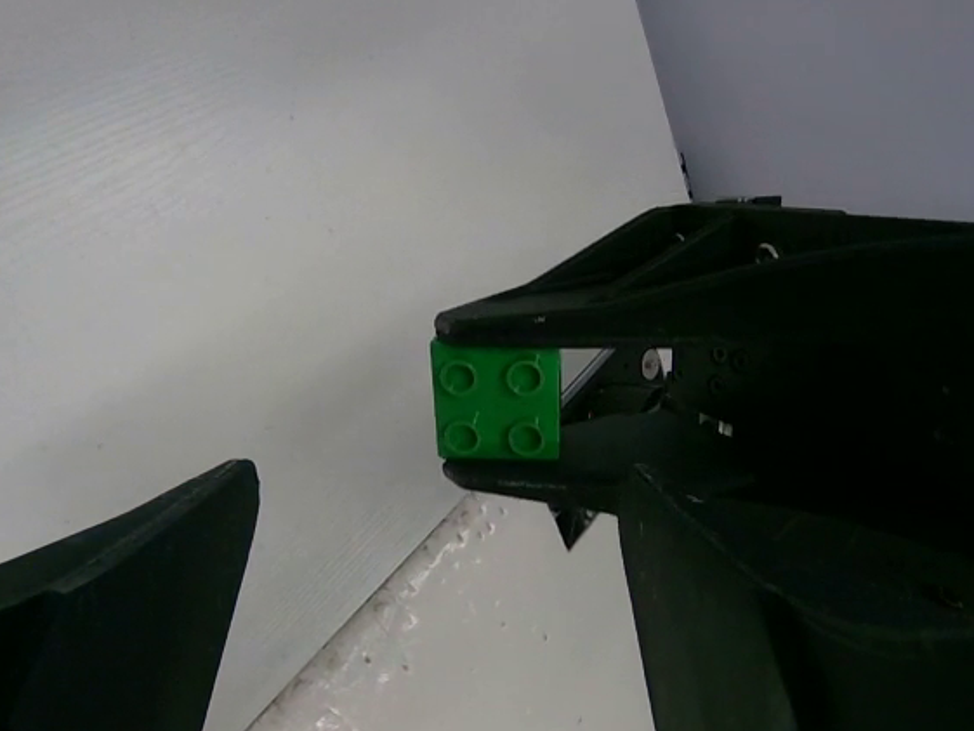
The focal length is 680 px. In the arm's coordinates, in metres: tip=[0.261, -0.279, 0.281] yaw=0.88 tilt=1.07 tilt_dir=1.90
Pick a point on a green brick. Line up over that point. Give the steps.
Green brick: pixel (495, 396)
Spot straight below the gripper: (87, 416)
Error right in the picture ≈ 0.022 m
Error up in the picture ≈ 0.018 m
Picture right, in the arm's axes = (cos(yaw), sin(yaw)) = (cos(0.88), sin(0.88)) = (0.637, 0.771)
Picture up, in the arm's axes = (-sin(yaw), cos(yaw)) = (-0.771, 0.637)
Move = error right × picture right + error up × picture up = 0.022 × (0.637, 0.771) + 0.018 × (-0.771, 0.637) = (0.000, 0.028) m
Target = tip + move = (0.261, -0.279) + (0.000, 0.028) = (0.261, -0.251) m
Distance to move = √(0.000² + 0.028²) = 0.028 m
Lined up already (within 0.02 m)? 0.028 ≥ 0.02, so no
